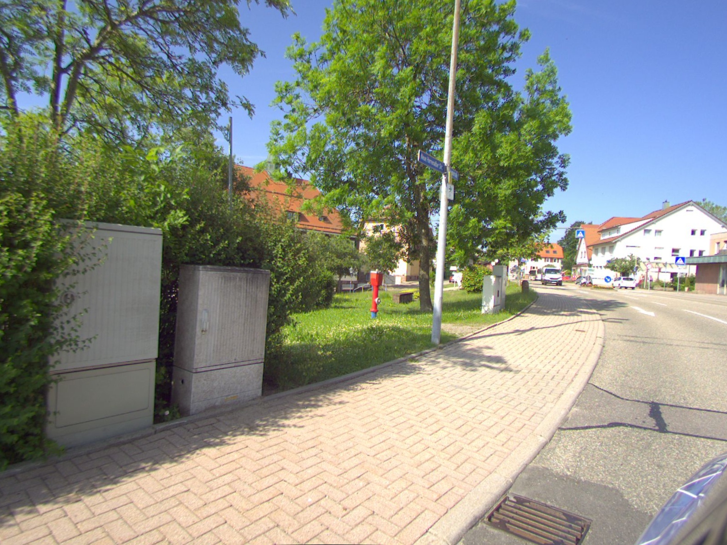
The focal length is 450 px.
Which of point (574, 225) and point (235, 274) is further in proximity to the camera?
point (574, 225)

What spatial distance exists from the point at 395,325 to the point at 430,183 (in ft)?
12.6

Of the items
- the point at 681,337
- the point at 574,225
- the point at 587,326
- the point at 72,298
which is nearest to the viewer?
the point at 72,298

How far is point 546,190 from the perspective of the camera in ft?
52.0

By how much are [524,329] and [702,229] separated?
7456cm

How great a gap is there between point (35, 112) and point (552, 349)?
801 centimetres

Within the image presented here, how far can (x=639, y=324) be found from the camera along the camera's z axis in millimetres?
12851

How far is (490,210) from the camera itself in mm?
12539

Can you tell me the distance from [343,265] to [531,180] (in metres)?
43.2

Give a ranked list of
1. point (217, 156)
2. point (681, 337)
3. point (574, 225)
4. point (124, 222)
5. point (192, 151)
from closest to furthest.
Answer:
point (124, 222) < point (192, 151) < point (217, 156) < point (681, 337) < point (574, 225)

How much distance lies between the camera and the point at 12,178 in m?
2.62

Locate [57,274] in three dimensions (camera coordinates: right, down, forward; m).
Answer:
(-1.97, 0.01, 2.77)

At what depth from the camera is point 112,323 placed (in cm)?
310

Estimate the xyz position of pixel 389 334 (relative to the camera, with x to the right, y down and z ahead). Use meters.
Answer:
(0.46, 1.09, 8.26)

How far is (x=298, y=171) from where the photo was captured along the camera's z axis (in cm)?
1392

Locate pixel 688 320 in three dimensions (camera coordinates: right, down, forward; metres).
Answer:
(9.82, 1.41, 14.52)

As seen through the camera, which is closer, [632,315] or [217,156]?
[217,156]

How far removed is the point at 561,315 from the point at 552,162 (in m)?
5.05

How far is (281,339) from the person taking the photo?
26.2 ft

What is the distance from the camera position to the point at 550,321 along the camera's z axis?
12.3 meters

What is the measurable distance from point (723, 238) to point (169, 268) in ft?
246

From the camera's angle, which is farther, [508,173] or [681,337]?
[508,173]

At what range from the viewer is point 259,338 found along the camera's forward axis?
7.93 m
